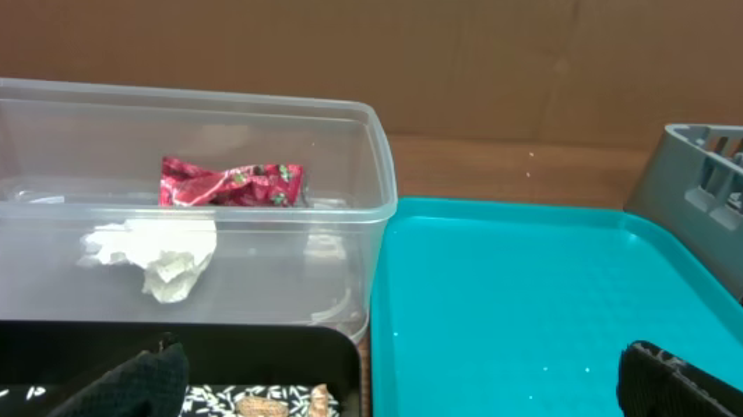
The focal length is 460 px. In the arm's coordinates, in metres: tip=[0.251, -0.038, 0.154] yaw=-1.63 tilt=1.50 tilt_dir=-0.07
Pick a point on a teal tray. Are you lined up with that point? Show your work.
Teal tray: pixel (523, 287)
Where the gripper would land if lowered vertically: below the picture
Gap right in the picture: about 0.121 m
Gap up in the picture: about 0.223 m
Picture right, in the arm's axes = (cos(yaw), sin(yaw)) = (cos(-1.63), sin(-1.63)) = (-0.059, -0.998)
Picture up, in the arm's axes = (-sin(yaw), cos(yaw)) = (0.998, -0.059)
Move = gap right * picture right + gap up * picture up = 0.121 * (-0.059, -0.998) + 0.223 * (0.998, -0.059) = (0.215, -0.134) m
Target = tip + move = (0.251, -0.038) + (0.215, -0.134) = (0.466, -0.172) m
Length of the move = sqrt(0.215^2 + (-0.134)^2) = 0.253 m
Lined up (within 0.02 m)? 0.253 >= 0.02, so no
